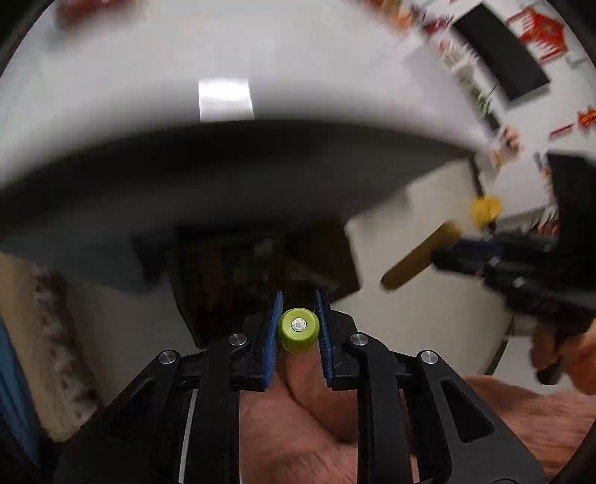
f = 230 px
the green cylinder camera range: 9 cm
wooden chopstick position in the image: No wooden chopstick in view
depth of the spot at (x=385, y=297): 99 cm
